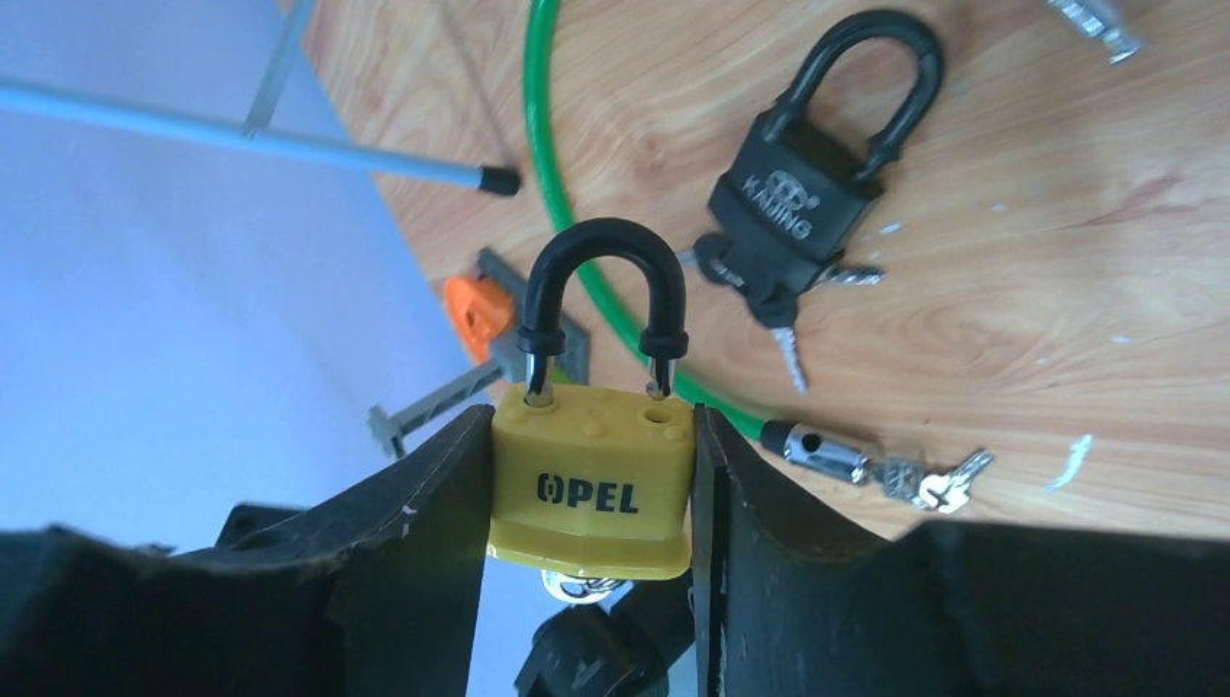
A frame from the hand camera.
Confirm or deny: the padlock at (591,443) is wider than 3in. Nope
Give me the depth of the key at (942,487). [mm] The key at (942,487) sits about 261mm away.
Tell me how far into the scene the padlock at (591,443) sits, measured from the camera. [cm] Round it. Somewhere near 13cm.
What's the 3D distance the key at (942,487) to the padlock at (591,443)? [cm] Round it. Straight line: 20cm.
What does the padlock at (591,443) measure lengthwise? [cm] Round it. Probably 7cm.
